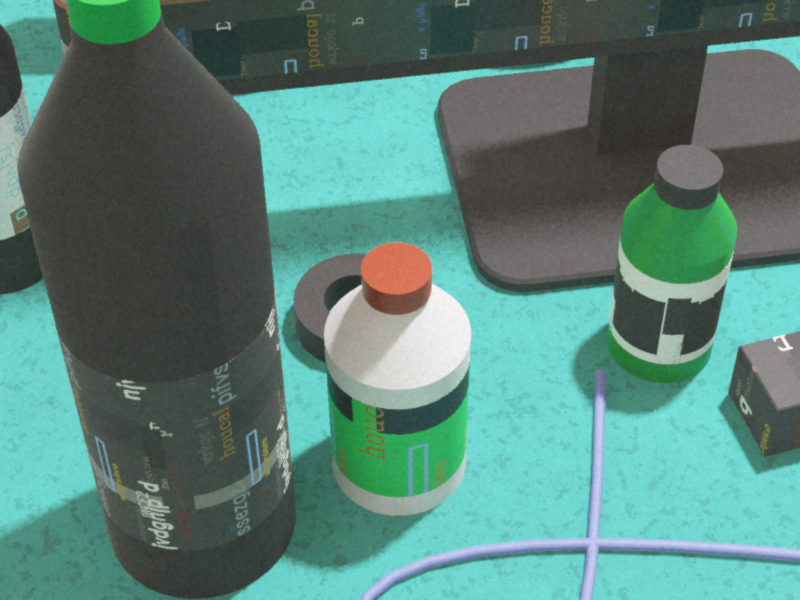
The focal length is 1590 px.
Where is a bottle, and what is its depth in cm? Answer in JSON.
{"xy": [163, 301], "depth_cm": 57.3}
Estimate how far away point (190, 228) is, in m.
0.552
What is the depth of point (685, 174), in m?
0.726
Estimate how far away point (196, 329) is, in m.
0.589
